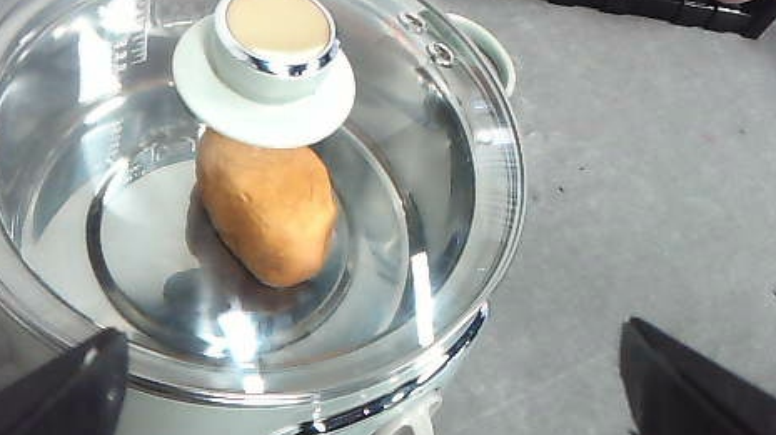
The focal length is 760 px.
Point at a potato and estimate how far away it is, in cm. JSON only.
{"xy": [269, 202], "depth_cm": 34.1}
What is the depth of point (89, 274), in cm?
36.6
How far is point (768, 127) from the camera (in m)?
0.65
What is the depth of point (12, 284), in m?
0.26
